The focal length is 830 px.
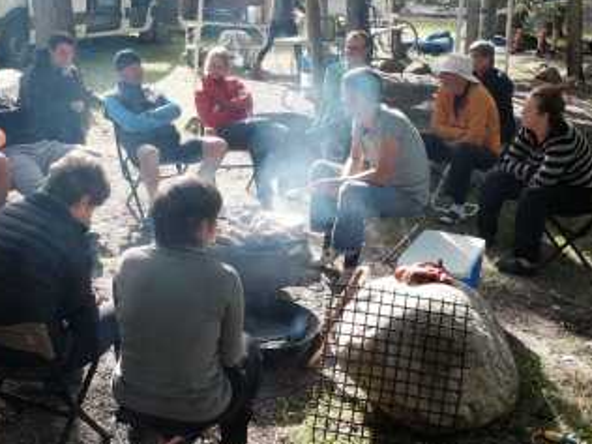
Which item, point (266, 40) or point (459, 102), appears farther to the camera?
point (266, 40)

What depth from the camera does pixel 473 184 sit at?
7.58m

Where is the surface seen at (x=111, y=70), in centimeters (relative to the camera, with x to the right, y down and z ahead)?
(-283, -233, 1263)

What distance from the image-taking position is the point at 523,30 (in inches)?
711

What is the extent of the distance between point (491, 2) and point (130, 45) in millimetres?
7223

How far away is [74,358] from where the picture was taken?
3.31 metres

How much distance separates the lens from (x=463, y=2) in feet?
39.7

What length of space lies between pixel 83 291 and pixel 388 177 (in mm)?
2587

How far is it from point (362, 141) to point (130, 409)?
295cm

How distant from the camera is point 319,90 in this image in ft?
32.4

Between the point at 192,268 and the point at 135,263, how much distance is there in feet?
0.70

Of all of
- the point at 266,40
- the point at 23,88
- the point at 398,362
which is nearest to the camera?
the point at 398,362

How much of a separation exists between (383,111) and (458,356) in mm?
2006

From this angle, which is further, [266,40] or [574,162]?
[266,40]

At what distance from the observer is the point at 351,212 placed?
5218mm

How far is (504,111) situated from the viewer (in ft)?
24.4

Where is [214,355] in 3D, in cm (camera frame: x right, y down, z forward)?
(-29, 48, 296)

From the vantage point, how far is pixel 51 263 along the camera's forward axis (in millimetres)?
3055

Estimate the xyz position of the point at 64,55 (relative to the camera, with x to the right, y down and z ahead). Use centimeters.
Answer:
(-182, -131, 644)

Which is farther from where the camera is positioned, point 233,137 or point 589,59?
point 589,59

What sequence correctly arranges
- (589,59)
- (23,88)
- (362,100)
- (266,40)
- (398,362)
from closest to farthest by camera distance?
1. (398,362)
2. (362,100)
3. (23,88)
4. (266,40)
5. (589,59)

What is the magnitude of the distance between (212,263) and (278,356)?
142 centimetres

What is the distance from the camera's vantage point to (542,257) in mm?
6013
